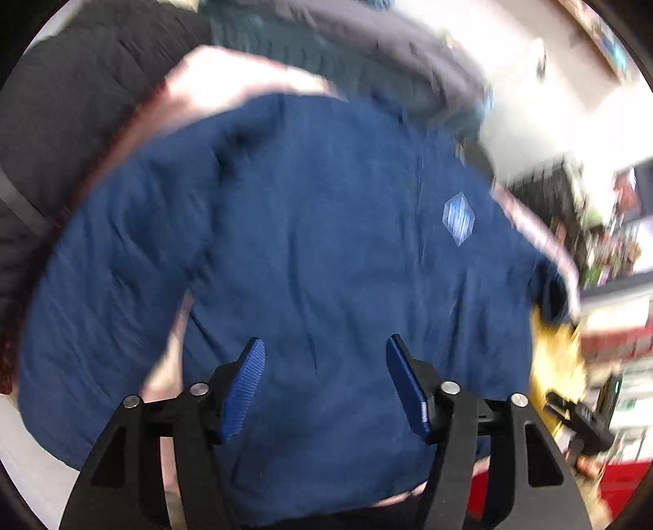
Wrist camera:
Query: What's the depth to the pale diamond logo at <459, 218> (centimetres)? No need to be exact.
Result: 35cm
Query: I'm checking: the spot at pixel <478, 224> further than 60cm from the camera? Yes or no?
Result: No
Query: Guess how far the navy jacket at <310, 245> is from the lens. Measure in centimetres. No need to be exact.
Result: 25cm
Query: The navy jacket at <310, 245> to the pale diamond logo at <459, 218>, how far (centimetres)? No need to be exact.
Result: 25cm
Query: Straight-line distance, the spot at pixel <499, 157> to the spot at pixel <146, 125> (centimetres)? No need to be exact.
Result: 156cm
